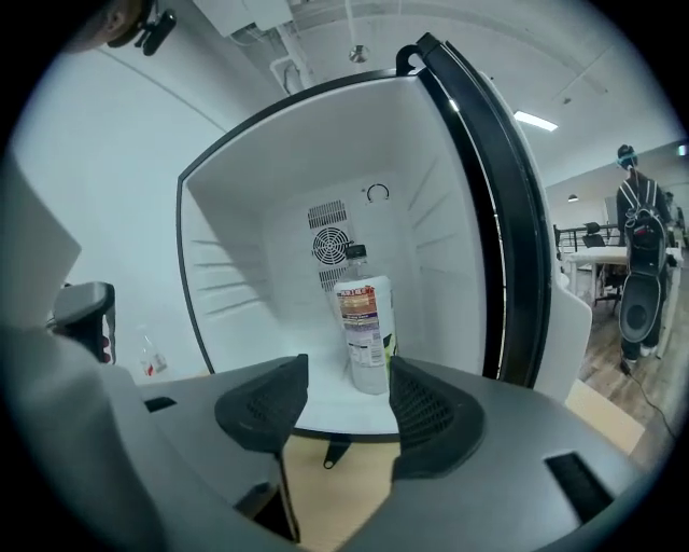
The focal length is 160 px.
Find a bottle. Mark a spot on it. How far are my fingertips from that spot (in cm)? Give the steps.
Where the fingertips would meet: at (336, 352), depth ≈ 10.7 cm
Bottle: at (362, 292), depth ≈ 20.3 cm
Forward = object depth − fingertip depth = 20.3 − 10.7 = 9.6 cm
Right of the fingertips ≈ 2.7 cm
Down from the fingertips ≈ -3.2 cm
Total distance = √(forward² + right² + down²) = √(9.6² + 2.7² + (-3.2)²) = 10.5 cm
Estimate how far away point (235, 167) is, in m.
0.205
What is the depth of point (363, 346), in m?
0.215
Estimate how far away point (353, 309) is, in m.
0.210
